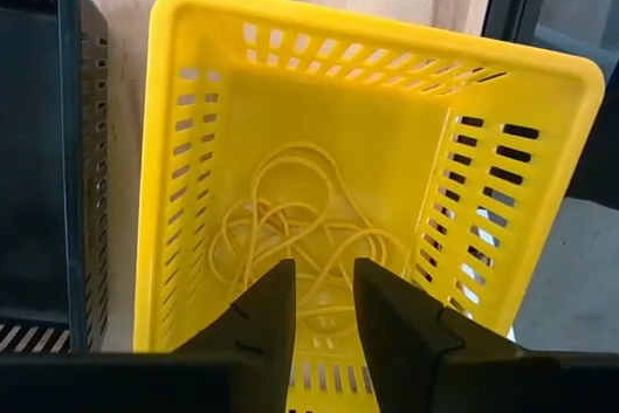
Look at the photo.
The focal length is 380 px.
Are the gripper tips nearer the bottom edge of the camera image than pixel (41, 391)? nope
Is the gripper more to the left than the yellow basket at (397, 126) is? yep
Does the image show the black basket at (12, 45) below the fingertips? nope
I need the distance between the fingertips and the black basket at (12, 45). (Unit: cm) 13.6
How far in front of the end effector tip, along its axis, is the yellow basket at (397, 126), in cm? 5.5
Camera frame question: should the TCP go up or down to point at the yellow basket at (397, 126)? up
